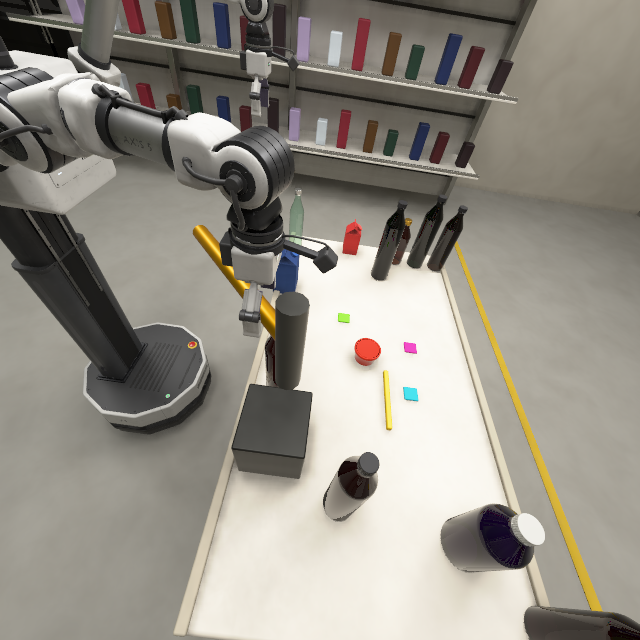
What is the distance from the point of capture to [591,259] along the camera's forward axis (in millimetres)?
3227

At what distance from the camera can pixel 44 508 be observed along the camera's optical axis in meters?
1.272

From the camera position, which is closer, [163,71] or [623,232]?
[163,71]

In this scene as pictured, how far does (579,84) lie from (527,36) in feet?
2.727

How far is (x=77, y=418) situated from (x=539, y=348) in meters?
3.025

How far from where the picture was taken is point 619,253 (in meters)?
3.391

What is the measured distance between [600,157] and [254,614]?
217.76 inches

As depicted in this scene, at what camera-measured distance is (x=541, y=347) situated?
2253 mm

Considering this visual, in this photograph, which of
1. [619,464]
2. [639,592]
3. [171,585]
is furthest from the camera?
[619,464]

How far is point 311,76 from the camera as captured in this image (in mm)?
2989

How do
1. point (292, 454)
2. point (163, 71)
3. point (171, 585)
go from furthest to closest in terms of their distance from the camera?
point (163, 71)
point (171, 585)
point (292, 454)

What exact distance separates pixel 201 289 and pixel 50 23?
99.05 inches

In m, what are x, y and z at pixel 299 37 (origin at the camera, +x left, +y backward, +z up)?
(0.171, -2.456, 2.350)

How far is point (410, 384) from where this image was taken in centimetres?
98.2

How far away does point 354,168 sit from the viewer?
359.8 centimetres

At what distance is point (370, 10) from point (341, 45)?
19.03 inches

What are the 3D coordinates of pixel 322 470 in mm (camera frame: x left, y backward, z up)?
(-7, -776, -395)

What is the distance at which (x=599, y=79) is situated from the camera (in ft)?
10.535

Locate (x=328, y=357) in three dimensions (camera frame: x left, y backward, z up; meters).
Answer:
(-0.029, -1.017, -0.129)

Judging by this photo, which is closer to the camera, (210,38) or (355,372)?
(355,372)

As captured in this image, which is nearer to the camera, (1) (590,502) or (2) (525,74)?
(1) (590,502)

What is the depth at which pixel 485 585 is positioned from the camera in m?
0.657

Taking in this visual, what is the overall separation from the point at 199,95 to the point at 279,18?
100.1 cm
